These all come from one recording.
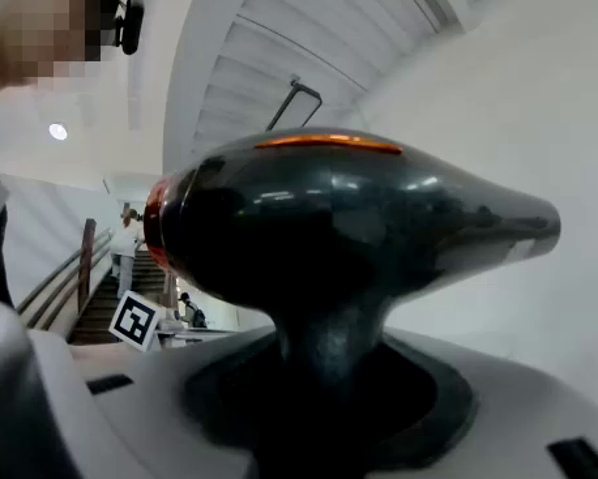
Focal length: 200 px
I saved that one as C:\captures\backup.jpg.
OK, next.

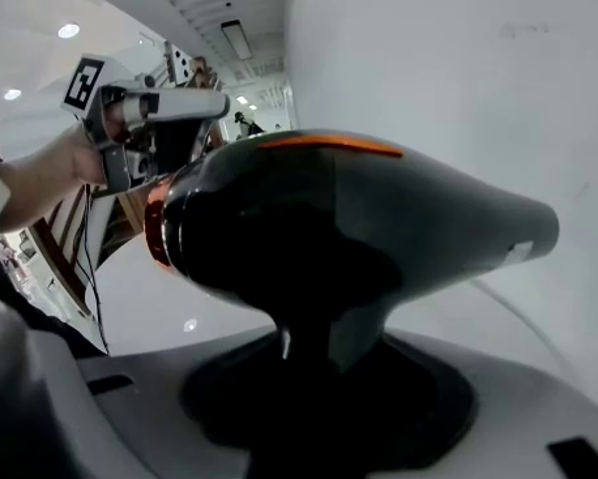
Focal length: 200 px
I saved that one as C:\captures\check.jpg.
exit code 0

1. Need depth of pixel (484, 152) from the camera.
17.1 centimetres
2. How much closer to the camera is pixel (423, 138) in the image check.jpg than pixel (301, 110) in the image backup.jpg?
80.7 centimetres
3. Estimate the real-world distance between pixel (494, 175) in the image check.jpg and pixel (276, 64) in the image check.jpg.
413.1 centimetres
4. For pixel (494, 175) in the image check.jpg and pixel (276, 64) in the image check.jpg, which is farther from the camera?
pixel (276, 64) in the image check.jpg
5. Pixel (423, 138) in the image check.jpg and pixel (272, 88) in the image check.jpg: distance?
456.1 centimetres
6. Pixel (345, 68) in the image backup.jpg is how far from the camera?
113.4 centimetres
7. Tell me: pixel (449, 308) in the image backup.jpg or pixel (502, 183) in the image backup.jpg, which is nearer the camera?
pixel (502, 183) in the image backup.jpg
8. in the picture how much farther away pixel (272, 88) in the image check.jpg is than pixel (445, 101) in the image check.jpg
340.2 centimetres
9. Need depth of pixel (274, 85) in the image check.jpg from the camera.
352.0 centimetres
